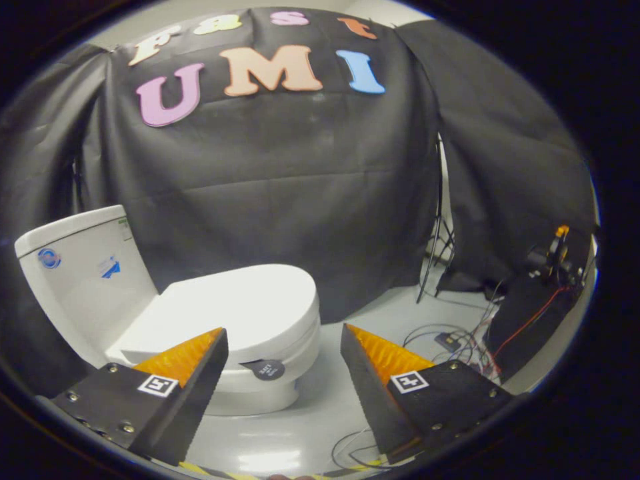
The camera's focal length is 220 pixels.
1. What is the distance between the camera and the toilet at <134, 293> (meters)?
About 0.400 m
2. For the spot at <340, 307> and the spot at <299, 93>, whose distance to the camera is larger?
The spot at <340, 307>
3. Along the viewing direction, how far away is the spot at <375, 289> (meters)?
About 1.013 m
